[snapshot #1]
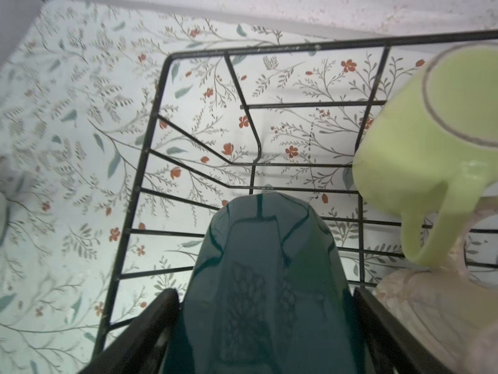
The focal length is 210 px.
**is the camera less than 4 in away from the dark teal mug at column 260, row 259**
Yes

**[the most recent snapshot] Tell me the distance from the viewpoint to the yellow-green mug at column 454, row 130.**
3.5 in

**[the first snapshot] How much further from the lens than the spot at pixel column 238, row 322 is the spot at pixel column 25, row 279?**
9.2 in

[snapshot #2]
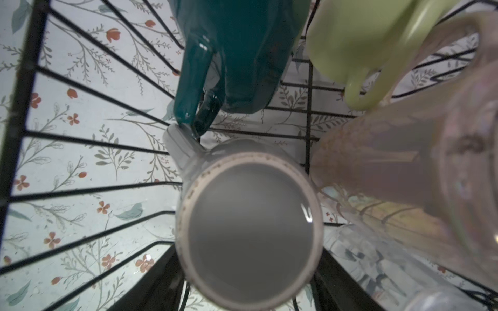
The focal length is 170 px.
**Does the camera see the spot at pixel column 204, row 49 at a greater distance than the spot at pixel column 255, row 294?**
Yes

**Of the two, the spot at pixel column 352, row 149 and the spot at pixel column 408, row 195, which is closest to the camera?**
The spot at pixel column 408, row 195

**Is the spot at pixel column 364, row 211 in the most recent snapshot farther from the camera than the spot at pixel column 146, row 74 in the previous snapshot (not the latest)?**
No

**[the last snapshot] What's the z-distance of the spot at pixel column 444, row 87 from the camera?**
2.9 in

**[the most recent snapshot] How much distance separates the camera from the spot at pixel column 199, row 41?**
3.3 in

